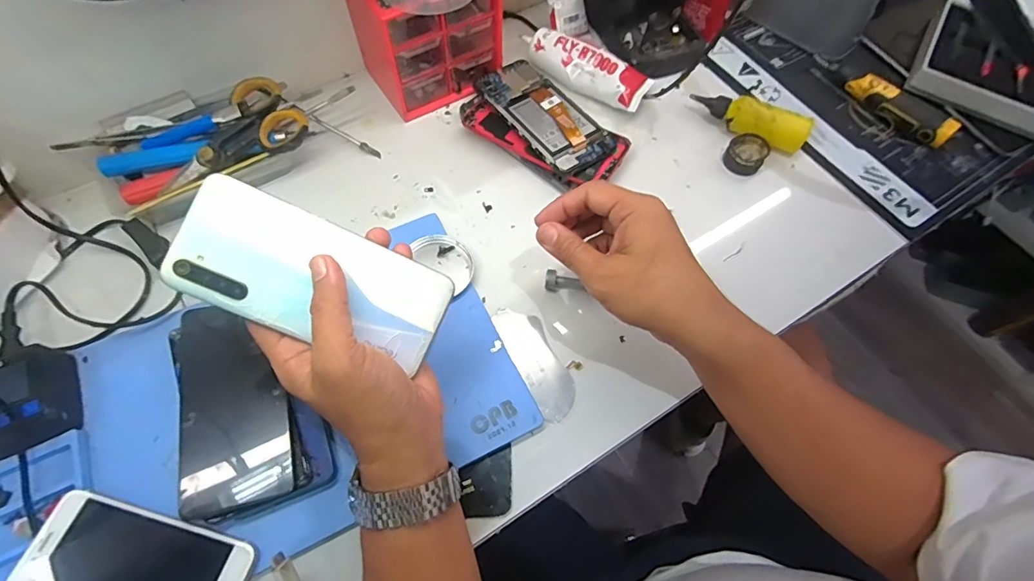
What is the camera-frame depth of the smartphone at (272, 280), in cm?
29.7
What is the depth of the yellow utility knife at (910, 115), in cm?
52.7
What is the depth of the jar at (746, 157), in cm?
50.5
